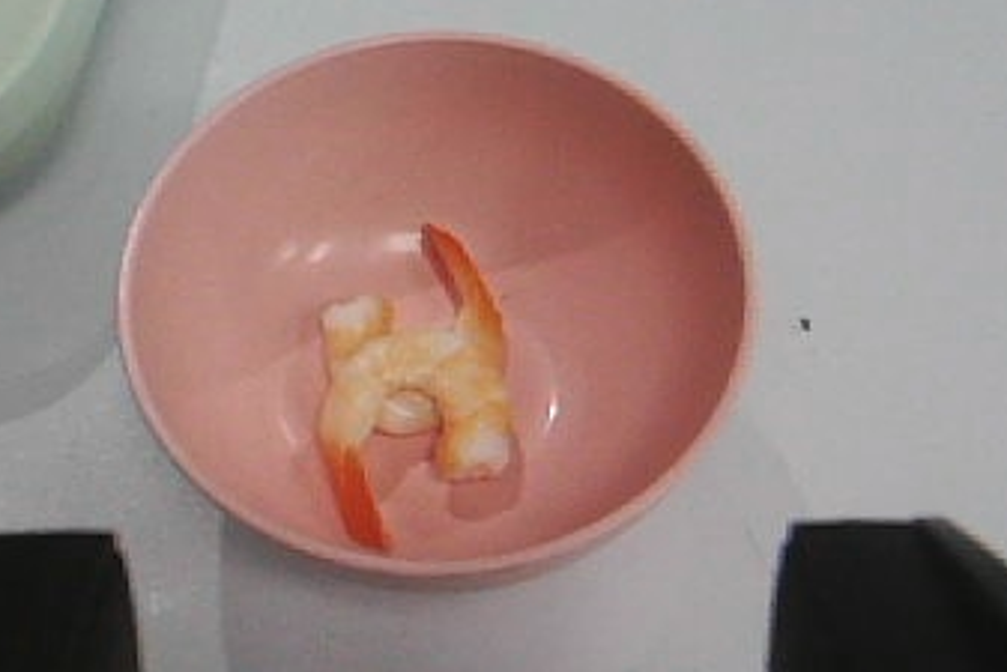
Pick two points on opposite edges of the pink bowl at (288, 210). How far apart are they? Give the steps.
True size ≈ 13.3 cm
Opposite edges: (121, 306), (751, 306)
Size in pixels = 751 − 121 = 630 px
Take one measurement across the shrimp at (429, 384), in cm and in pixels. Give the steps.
True size ≈ 4.1 cm
Opposite edges: (326, 393), (502, 378)
Size in pixels = √((502 − 326)² + (393 − 378)²) = 177 px
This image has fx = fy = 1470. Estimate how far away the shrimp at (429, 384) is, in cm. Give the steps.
Depth = focal length × true size ÷ size in pixels = 1470 × 4.1 ÷ 177 = 34.1 cm
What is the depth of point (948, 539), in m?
0.101
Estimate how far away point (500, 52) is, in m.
0.349
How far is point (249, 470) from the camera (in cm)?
32.8
